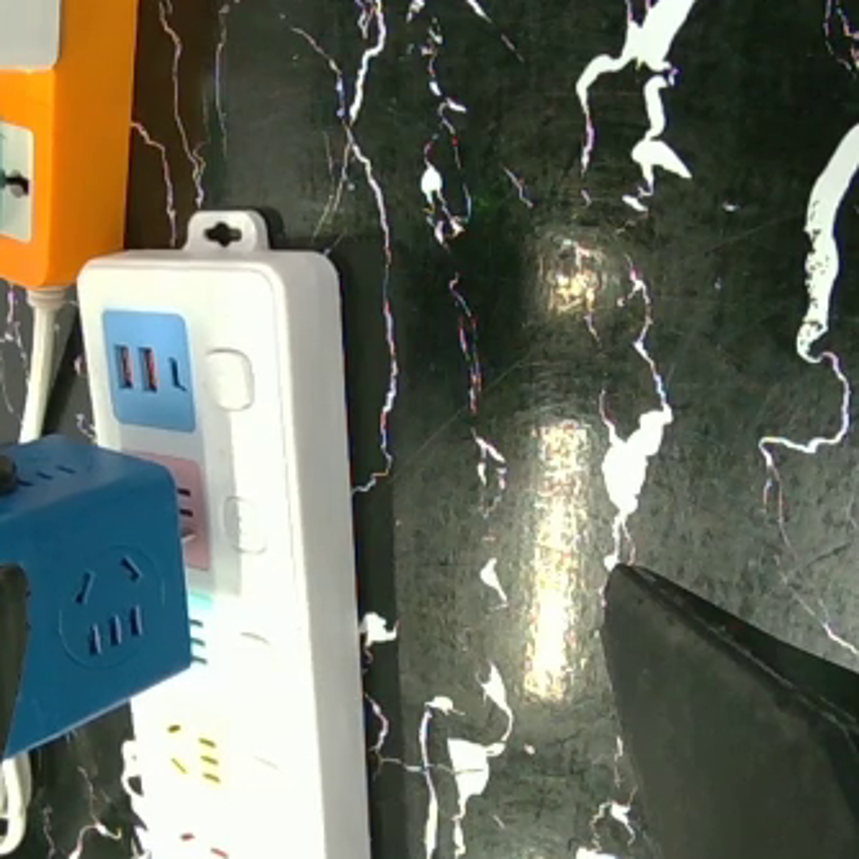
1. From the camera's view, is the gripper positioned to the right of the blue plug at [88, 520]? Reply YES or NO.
YES.
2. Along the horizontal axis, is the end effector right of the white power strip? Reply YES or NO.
YES.
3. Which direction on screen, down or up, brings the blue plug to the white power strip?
up
